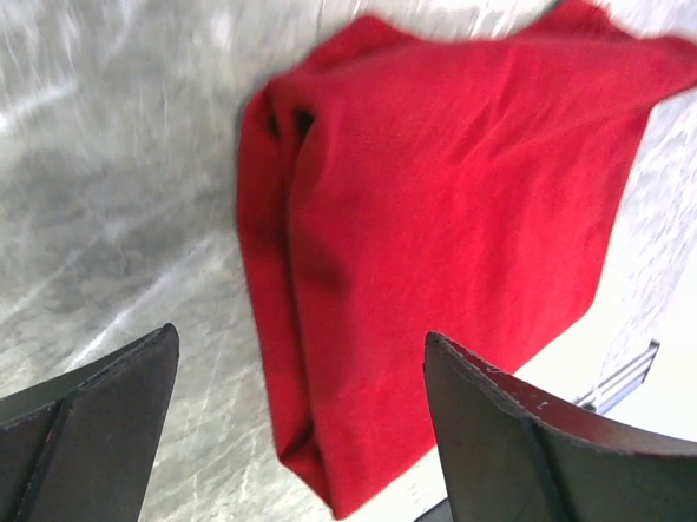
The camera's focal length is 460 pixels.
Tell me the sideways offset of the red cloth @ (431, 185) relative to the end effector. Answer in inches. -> 2.1 inches to the right
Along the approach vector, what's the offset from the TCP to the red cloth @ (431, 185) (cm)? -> approximately 7.6 centimeters
